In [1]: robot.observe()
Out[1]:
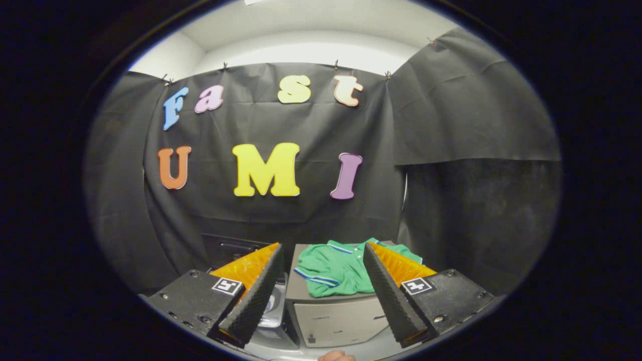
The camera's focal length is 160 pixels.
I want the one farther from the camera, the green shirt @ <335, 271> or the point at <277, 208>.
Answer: the point at <277, 208>
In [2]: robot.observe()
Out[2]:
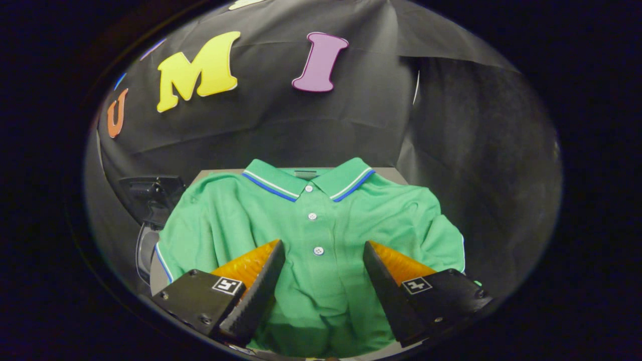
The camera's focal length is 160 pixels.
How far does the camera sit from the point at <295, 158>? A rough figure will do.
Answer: roughly 66 cm
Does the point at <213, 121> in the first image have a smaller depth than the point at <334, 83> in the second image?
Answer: no
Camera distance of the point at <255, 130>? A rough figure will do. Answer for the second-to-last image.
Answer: roughly 79 cm
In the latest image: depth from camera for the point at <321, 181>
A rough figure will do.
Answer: roughly 20 cm
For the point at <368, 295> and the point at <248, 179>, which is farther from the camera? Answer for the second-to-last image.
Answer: the point at <248, 179>
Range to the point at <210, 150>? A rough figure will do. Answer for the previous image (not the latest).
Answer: roughly 76 cm
